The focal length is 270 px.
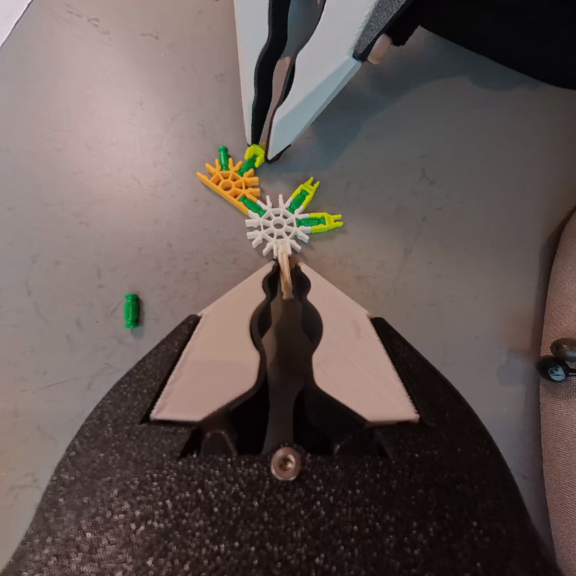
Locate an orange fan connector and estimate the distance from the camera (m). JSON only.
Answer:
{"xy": [230, 182], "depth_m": 0.160}

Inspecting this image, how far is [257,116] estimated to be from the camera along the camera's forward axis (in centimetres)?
15.0

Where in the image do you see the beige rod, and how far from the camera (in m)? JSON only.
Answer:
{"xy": [285, 275], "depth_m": 0.148}

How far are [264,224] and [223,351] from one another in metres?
0.094

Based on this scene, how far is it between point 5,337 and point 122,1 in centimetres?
23.1

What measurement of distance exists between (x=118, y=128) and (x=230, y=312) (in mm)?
153

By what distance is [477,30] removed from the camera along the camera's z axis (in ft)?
0.634

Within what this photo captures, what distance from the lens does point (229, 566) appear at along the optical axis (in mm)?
39

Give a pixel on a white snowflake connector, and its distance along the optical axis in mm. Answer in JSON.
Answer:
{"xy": [277, 224], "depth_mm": 159}

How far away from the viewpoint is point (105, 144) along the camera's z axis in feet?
0.543

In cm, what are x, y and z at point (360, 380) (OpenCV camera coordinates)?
(2.0, 2.6, 7.3)

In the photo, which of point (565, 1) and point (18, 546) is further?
point (565, 1)

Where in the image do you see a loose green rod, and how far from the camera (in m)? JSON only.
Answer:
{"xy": [131, 310], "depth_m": 0.139}

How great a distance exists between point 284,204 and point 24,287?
14.7 cm

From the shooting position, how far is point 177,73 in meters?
0.181

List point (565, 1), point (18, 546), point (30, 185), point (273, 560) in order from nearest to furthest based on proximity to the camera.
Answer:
point (273, 560) < point (18, 546) < point (30, 185) < point (565, 1)

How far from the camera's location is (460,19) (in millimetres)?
193

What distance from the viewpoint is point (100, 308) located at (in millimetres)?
144

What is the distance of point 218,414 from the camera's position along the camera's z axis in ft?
0.211

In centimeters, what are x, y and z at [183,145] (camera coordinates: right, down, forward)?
(-6.4, -8.8, 16.9)

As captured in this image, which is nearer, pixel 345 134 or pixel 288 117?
pixel 288 117
